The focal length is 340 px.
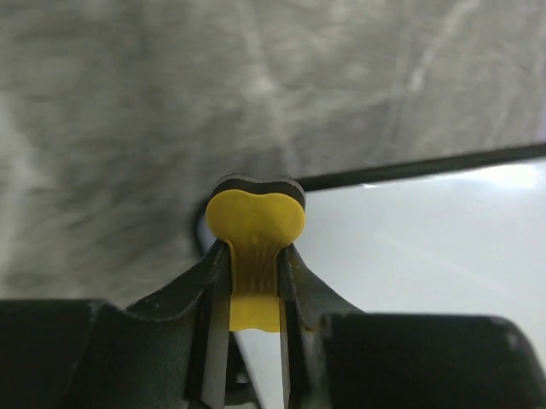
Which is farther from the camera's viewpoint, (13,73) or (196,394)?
(13,73)

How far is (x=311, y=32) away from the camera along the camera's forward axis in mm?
182

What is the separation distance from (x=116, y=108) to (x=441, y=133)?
0.289 metres

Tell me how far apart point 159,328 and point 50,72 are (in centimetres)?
11.1

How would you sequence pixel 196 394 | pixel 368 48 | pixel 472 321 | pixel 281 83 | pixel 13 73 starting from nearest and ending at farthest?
pixel 472 321
pixel 196 394
pixel 13 73
pixel 281 83
pixel 368 48

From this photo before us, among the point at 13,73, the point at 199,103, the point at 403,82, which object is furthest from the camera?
the point at 403,82

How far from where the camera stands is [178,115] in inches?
5.87

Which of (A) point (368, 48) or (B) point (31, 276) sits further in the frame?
(A) point (368, 48)

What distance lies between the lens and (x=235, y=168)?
17.7 cm

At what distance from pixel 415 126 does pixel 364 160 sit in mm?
71

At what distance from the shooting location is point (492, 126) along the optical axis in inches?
15.41

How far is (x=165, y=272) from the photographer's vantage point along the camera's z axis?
0.168 meters

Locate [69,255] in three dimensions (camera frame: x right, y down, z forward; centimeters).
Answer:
(-8.4, 2.0, 13.7)

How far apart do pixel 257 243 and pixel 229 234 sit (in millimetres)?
11

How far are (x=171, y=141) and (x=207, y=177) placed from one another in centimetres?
2.6

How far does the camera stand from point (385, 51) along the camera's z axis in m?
0.227

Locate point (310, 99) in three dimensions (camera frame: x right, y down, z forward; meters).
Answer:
(0.023, -0.063, 0.196)

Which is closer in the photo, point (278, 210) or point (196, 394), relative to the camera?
point (196, 394)

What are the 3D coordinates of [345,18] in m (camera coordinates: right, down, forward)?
(0.043, -0.111, 0.194)

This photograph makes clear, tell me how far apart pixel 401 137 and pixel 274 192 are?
0.620 feet

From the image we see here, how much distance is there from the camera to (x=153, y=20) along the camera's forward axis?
0.131m

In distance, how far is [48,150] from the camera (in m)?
0.122

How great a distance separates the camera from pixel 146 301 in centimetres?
8.0
